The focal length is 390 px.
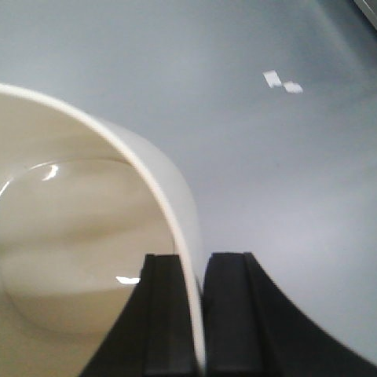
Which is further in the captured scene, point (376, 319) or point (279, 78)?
point (279, 78)

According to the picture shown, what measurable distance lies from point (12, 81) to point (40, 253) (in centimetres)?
148.7

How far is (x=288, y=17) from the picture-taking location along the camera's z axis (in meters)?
1.60

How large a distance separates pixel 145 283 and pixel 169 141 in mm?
1220

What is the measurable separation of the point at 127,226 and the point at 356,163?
3.889ft

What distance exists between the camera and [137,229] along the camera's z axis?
187 millimetres

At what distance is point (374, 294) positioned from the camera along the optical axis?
1.02 meters

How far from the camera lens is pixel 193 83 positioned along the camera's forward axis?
4.698 feet

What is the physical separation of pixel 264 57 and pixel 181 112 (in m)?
0.41

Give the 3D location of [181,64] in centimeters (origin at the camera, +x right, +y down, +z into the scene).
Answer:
(-2.6, -47.7, 148.5)

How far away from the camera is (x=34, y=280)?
7.21 inches

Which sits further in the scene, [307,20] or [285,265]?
[307,20]

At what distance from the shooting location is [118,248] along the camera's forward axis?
18.8 cm

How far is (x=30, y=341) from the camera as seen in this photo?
17.6 centimetres

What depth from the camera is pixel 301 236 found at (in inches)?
43.77

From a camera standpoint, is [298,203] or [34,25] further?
[34,25]

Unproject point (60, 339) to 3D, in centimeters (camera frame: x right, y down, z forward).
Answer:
(-5.7, 6.7, 17.9)

